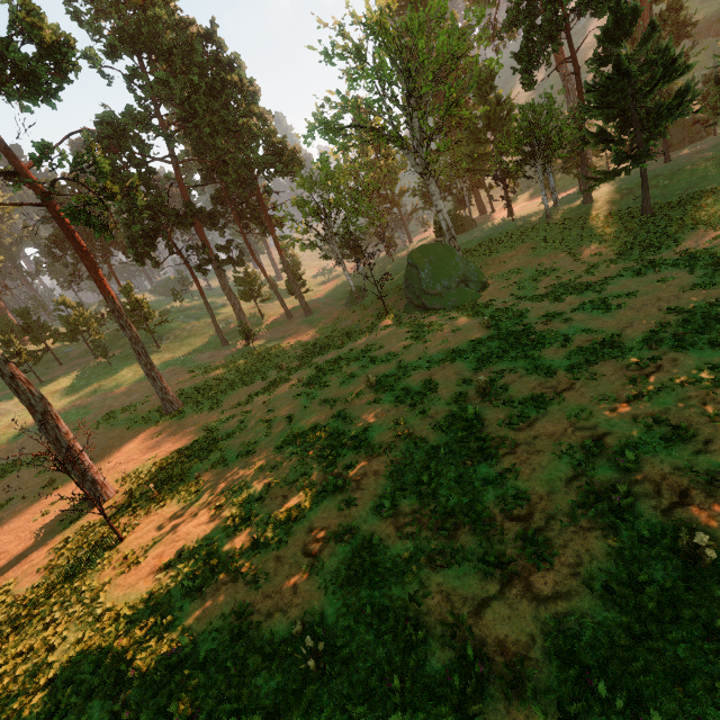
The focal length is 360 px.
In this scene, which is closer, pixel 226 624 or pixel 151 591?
pixel 226 624

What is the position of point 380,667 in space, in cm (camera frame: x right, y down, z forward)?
(43, 635, 743)

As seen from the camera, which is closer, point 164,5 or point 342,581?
point 342,581

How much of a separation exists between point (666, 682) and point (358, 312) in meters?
34.5

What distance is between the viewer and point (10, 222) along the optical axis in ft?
244

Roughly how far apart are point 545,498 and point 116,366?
47545 mm

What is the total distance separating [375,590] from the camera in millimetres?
9039

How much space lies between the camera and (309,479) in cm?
1420

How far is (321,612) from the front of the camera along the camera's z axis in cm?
895

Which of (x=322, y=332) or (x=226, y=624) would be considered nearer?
(x=226, y=624)

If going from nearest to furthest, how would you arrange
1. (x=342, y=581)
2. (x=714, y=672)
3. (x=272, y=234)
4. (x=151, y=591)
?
(x=714, y=672) < (x=342, y=581) < (x=151, y=591) < (x=272, y=234)

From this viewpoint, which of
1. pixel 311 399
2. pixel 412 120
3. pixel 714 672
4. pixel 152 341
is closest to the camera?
pixel 714 672

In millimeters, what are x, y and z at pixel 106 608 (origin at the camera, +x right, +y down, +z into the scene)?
(-8258, 8075, 11719)

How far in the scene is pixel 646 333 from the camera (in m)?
15.9

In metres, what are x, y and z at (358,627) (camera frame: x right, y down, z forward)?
(-0.04, 6.20, 8.35)

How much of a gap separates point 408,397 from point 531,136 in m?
29.4

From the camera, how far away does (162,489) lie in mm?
17688

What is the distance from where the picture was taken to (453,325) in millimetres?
24391

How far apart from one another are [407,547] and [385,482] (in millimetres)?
2884

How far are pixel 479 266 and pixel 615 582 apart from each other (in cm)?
2965

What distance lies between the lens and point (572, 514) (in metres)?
9.05

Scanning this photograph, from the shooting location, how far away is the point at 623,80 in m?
24.7

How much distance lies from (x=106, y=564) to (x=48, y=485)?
526 inches
